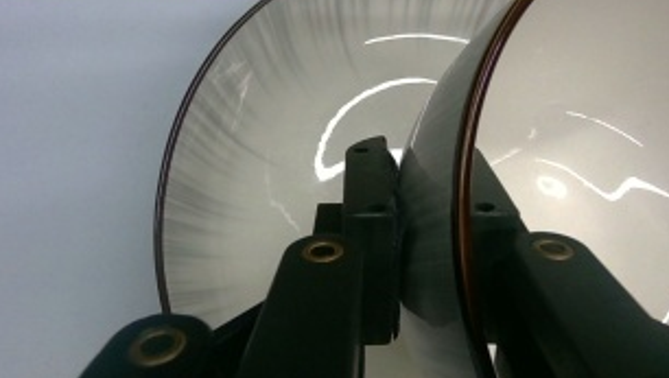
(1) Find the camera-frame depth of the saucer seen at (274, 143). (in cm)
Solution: 14.5cm
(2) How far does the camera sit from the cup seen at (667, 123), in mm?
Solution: 135mm
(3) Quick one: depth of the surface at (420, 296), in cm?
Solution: 8.6cm
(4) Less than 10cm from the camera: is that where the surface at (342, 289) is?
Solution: yep
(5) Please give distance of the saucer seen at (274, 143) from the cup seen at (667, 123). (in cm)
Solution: 11.9cm
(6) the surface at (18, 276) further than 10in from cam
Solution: nope
